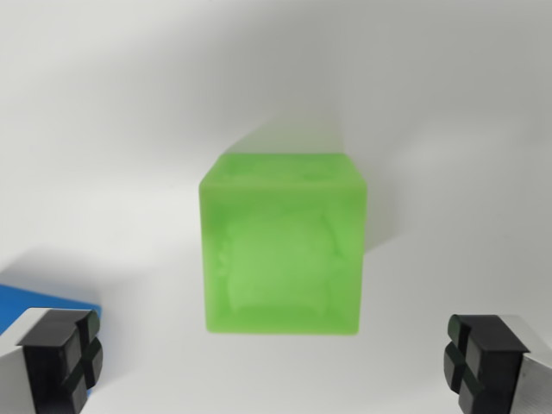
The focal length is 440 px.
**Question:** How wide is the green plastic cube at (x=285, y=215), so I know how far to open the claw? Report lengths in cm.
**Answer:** 5.1 centimeters

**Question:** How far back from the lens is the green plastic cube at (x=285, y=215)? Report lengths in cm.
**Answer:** 13.7 centimeters

